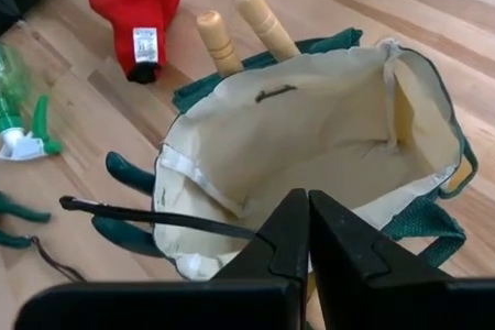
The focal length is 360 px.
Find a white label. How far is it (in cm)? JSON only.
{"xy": [143, 34], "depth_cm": 40.6}
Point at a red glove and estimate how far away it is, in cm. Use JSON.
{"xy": [138, 7], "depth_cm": 42.7}
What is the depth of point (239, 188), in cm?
32.6
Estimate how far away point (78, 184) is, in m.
0.421
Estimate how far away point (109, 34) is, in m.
0.507
